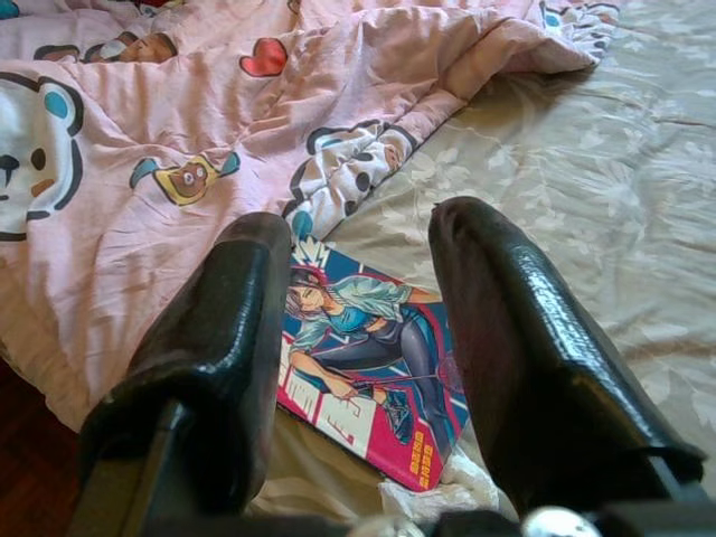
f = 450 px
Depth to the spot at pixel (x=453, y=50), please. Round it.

Approximately 55 cm.

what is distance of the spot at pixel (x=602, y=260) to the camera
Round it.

Approximately 43 cm.

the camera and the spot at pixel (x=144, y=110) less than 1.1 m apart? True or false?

True.

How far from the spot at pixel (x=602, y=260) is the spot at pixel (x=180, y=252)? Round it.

Approximately 40 cm.

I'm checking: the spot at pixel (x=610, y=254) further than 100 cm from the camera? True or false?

False.

